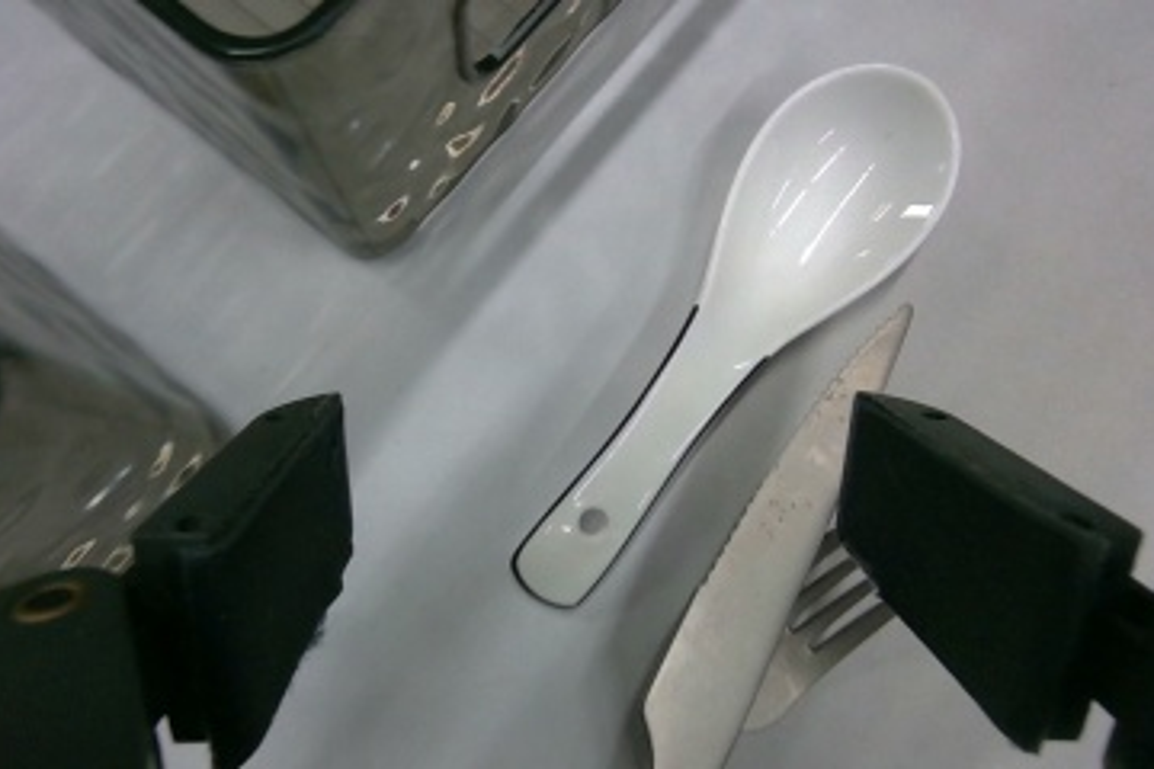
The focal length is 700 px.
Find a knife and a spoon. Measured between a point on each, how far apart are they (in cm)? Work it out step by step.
Knife: at (700, 696), depth ≈ 13.5 cm
Spoon: at (844, 177), depth ≈ 15.2 cm
Gap across the image ≈ 11.2 cm
Depth gap = 15.2 - 13.5 = 1.7 cm
Distance = √(gap across the image² + depth gap²) = √(11.2² + 1.7²) = 11.3 cm
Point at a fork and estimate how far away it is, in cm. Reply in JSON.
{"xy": [822, 639], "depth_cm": 14.9}
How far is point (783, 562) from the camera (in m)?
0.138
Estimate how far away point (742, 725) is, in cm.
13.8
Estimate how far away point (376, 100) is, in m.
0.108
